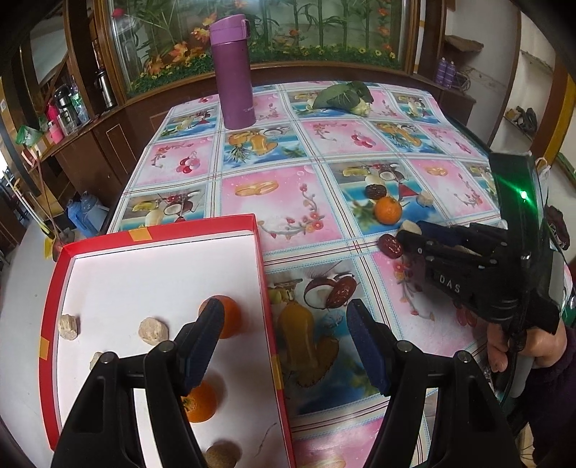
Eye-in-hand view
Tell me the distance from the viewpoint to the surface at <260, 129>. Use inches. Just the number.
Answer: 14.4
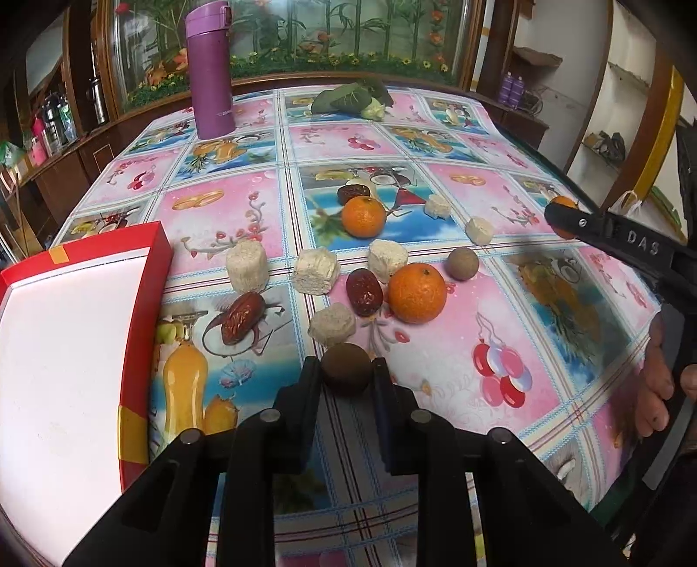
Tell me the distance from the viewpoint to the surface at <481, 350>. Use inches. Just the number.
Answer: 5.6
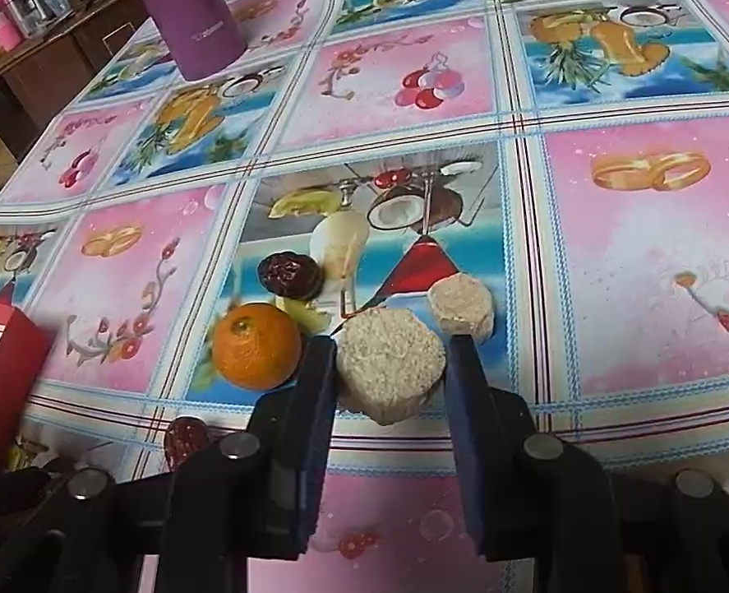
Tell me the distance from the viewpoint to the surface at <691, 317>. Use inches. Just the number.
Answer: 5.6
